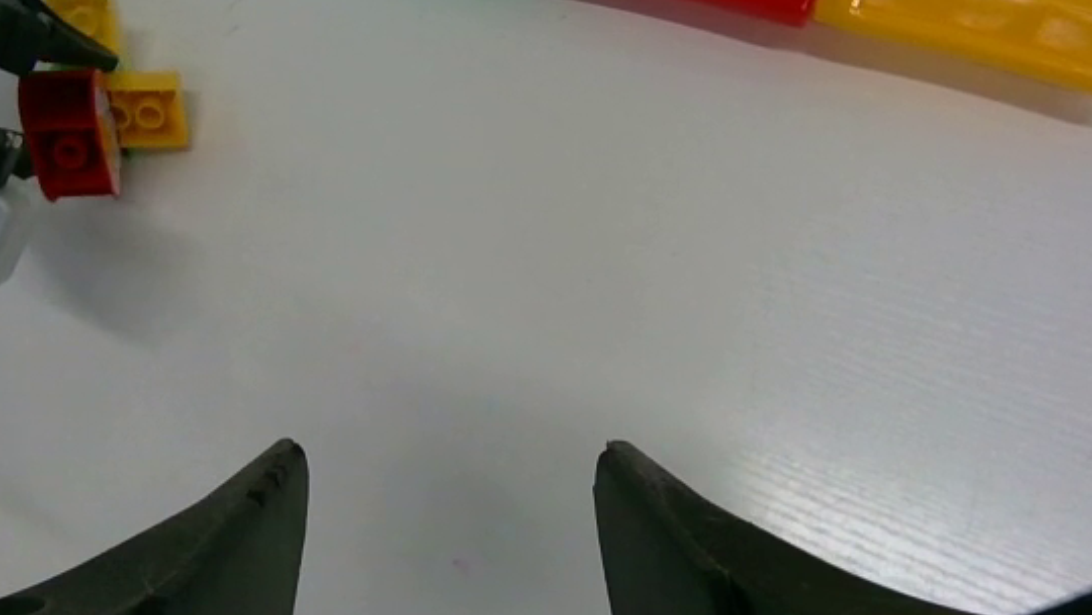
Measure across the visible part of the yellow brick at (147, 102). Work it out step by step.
Actual size ≈ 3.7 cm
Opposite edges: (147, 74), (149, 147)
Size in pixels = √((149 - 147)² + (147 - 74)²) = 73 px
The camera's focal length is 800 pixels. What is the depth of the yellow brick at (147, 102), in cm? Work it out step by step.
Distance = focal length × actual size / size in pixels = 800 × 3.7 / 73 = 40.5 cm
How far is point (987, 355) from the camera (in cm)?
29.9
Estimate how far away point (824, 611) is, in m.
0.069
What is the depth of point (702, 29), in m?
0.354
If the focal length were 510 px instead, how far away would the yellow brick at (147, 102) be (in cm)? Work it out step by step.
Distance = focal length × actual size / size in pixels = 510 × 3.7 / 73 = 25.8 cm
